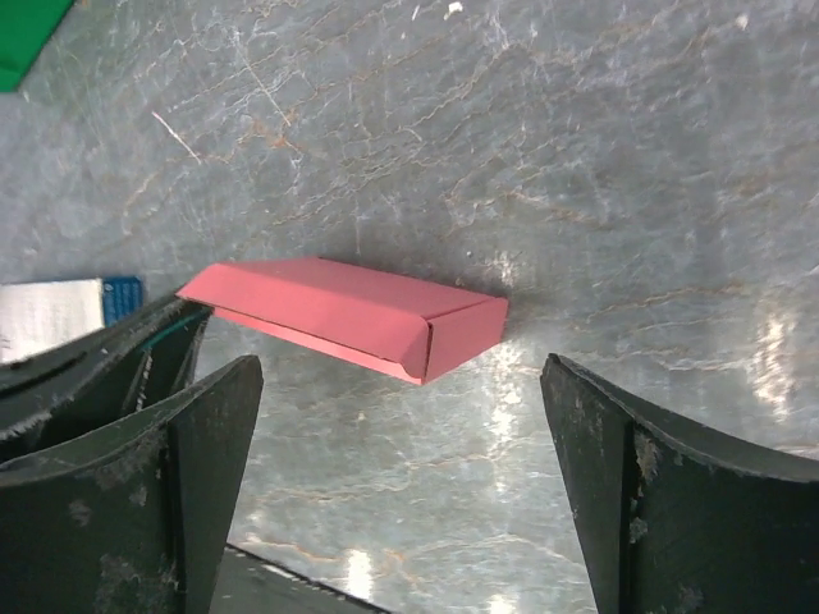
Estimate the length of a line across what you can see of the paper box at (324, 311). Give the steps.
True span ≈ 14.8 cm
Opposite edges: (189, 282), (490, 347)
Apparent span = √((490 - 189)² + (347 - 282)²) = 308 px
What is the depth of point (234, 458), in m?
0.13
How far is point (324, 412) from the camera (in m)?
0.32
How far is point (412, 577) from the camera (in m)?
0.30
